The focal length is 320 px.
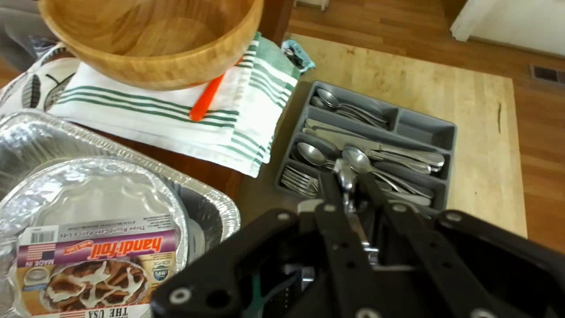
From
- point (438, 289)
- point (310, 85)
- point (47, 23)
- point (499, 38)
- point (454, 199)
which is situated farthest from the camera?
point (499, 38)

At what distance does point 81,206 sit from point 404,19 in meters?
2.155

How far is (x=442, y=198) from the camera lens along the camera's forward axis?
58.9 cm

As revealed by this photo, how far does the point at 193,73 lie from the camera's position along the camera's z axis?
0.390 meters

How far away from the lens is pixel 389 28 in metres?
2.005

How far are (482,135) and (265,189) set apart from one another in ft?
1.572

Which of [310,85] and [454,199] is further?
[310,85]

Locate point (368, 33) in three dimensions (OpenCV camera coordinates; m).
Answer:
(0.508, -0.777, 1.975)

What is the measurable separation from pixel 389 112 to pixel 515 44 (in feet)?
6.377

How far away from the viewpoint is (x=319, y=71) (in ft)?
2.408

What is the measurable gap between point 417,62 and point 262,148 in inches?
19.20

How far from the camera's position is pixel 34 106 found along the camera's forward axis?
766mm

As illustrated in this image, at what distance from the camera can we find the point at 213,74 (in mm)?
421

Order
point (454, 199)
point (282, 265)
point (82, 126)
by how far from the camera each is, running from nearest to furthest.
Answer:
point (282, 265)
point (82, 126)
point (454, 199)

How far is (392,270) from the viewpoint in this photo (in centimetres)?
9.5

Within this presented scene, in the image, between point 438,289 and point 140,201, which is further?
point 140,201

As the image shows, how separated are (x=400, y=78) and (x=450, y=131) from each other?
6.87 inches

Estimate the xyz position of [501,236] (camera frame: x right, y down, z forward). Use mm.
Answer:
(72, 25, 108)

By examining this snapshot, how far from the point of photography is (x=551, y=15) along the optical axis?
1845 millimetres

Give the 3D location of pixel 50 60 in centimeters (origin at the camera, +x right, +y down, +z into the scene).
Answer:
(-56.6, -24.2, 78.3)

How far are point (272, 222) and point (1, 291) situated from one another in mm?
389

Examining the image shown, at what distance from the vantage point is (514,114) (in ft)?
2.362

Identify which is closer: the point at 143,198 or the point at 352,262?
the point at 352,262
